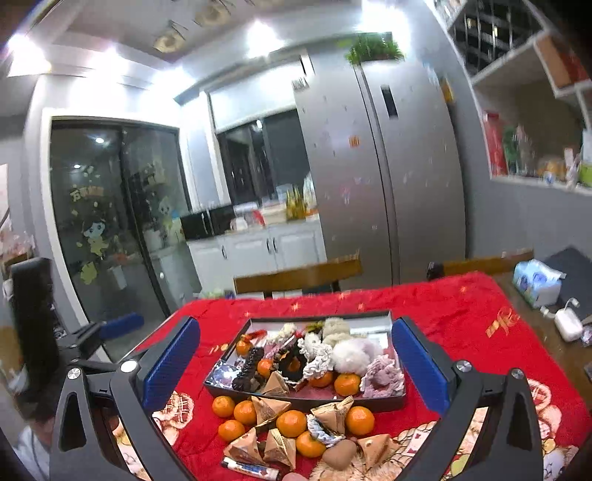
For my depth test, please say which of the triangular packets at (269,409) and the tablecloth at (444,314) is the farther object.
the tablecloth
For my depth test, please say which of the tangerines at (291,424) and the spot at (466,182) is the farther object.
the spot at (466,182)
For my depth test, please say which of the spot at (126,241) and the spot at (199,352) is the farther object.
the spot at (126,241)
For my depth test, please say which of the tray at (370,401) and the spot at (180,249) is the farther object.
the spot at (180,249)
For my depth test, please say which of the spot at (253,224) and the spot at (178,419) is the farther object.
the spot at (253,224)
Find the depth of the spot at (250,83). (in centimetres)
185.0 centimetres
